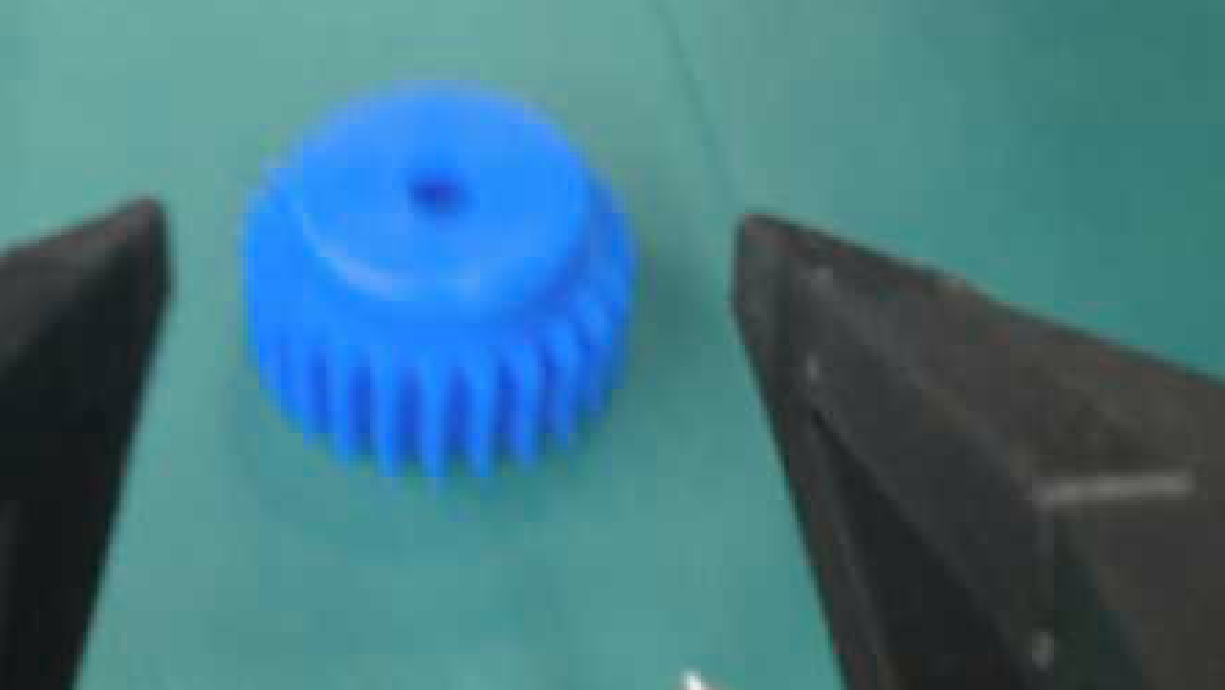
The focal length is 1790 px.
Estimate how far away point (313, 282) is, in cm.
34.5
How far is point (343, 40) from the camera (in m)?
0.448
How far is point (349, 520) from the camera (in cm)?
34.6
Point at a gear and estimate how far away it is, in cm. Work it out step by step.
Location: (440, 252)
Endpoints: (438, 86), (438, 473)
Span in the image = 473 - 86 = 387 px
Real span ≈ 8.0 cm
Distance from the camera = focal length * real span / span in the image = 1790 * 8.0 / 387 = 37.0 cm
